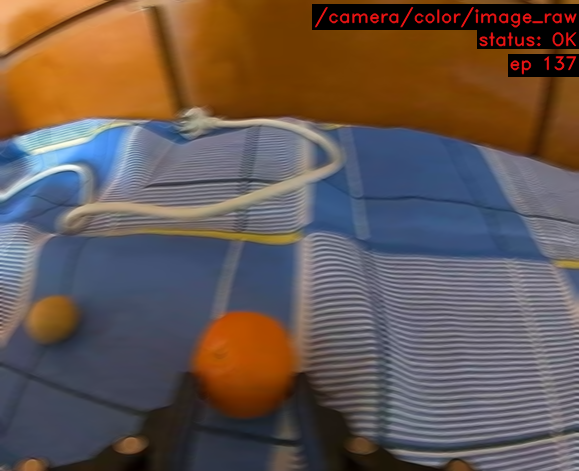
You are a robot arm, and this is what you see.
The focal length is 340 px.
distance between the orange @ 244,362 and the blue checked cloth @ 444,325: 9.7 cm
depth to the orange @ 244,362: 10.4 cm
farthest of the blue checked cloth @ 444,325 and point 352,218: Point 352,218
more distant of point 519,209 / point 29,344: Point 519,209
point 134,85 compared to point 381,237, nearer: Point 381,237
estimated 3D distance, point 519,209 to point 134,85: 36.5 cm
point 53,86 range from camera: 28.9 cm
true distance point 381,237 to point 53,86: 37.5 cm
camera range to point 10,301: 15.9 cm
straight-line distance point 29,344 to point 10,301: 4.6 cm
